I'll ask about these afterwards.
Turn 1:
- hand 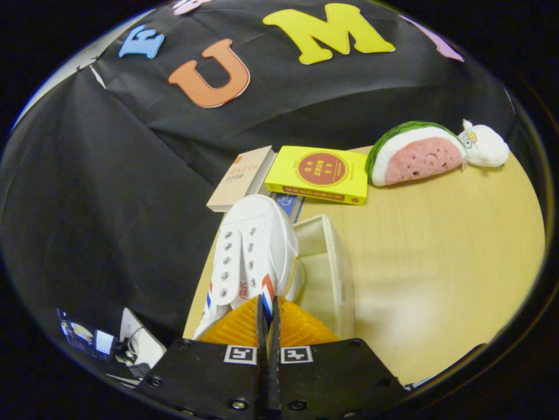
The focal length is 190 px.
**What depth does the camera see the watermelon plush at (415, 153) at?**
335 mm

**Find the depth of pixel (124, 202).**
641 mm

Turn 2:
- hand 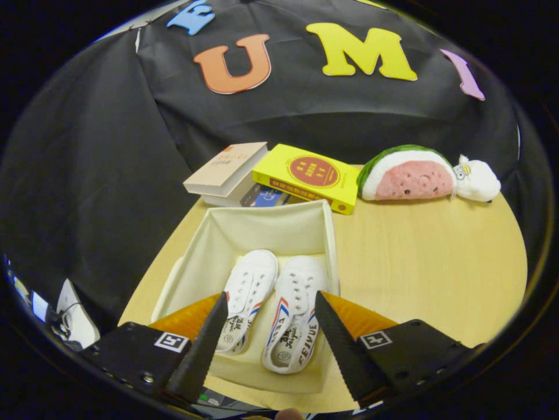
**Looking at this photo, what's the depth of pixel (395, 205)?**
437 mm

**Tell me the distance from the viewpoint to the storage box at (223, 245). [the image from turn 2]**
322 mm

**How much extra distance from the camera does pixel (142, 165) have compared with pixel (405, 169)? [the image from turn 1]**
329 mm

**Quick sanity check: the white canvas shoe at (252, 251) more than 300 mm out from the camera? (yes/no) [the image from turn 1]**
no

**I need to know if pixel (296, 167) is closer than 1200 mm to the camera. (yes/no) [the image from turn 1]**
yes

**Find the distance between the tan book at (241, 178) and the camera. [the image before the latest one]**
584 mm

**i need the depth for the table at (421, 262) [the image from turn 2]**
287 mm

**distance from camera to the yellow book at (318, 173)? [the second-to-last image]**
488 mm

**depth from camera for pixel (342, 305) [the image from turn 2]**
113 mm

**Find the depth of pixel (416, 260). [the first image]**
296 mm

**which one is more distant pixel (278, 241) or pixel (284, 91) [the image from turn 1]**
pixel (284, 91)

